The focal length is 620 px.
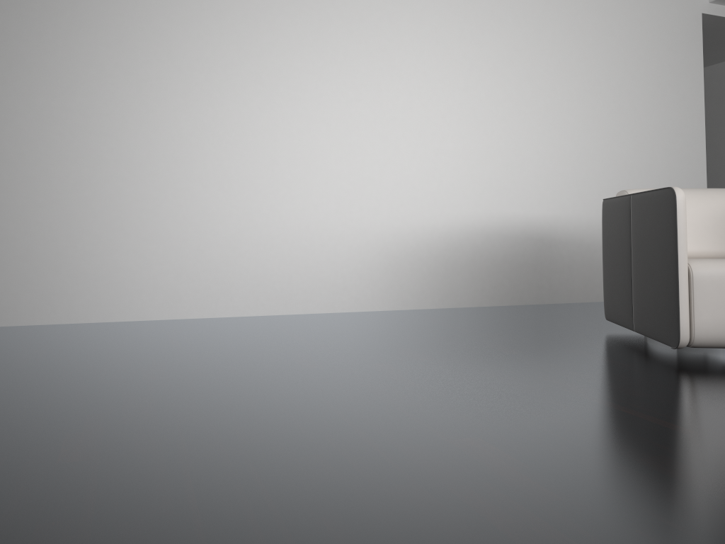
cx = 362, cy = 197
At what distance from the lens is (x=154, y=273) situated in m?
3.43

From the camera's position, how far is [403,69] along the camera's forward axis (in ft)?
13.2

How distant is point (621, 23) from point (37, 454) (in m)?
4.68

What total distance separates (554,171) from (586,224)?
464 millimetres

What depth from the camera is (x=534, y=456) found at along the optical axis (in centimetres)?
133

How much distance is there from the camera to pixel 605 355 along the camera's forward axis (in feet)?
8.04

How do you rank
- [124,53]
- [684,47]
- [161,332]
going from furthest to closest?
[684,47] > [124,53] > [161,332]

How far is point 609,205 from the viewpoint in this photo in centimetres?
306

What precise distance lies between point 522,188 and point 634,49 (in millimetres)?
1486

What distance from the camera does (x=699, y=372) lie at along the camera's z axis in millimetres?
2161

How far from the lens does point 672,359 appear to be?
238cm

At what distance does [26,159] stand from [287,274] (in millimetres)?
1523

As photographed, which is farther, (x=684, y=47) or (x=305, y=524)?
(x=684, y=47)

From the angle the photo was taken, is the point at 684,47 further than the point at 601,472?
Yes

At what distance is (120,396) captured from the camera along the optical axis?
1805 millimetres

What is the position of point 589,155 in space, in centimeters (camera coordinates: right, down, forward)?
(165, -30, 453)

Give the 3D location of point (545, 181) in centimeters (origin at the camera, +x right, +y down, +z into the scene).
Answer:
(129, -11, 438)

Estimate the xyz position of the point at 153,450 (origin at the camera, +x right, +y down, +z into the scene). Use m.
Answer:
(-0.45, 0.55, 1.35)

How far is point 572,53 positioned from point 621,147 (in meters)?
0.80

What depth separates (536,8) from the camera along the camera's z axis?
14.5 ft

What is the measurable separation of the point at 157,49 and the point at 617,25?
3.32 meters

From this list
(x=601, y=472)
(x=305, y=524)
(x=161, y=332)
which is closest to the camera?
(x=305, y=524)

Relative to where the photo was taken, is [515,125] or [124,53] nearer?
[124,53]
